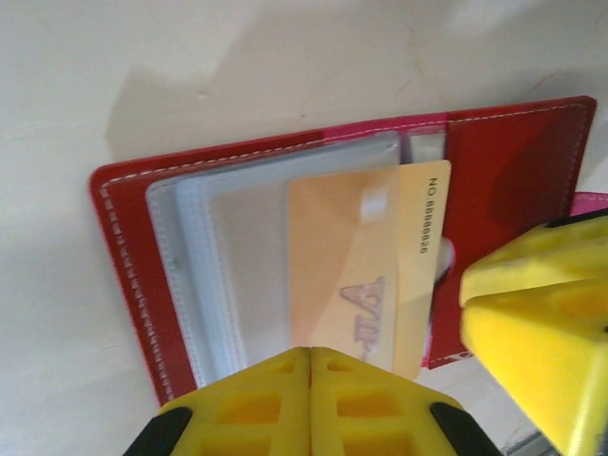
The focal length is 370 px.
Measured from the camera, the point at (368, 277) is 0.110 metres away.
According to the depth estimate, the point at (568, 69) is 0.138 metres from the camera.
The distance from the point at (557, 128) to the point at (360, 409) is 0.117 metres.
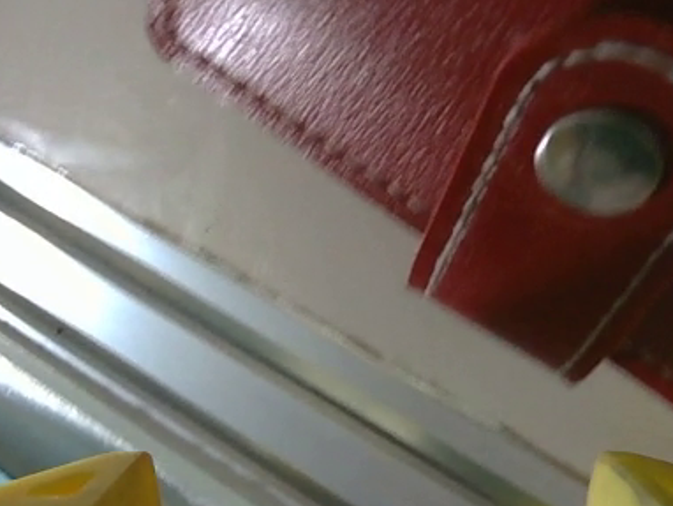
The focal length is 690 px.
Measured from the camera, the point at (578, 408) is 0.098 metres away.
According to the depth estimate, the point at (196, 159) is 0.111 metres from the camera.
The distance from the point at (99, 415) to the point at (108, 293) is 0.036 metres.
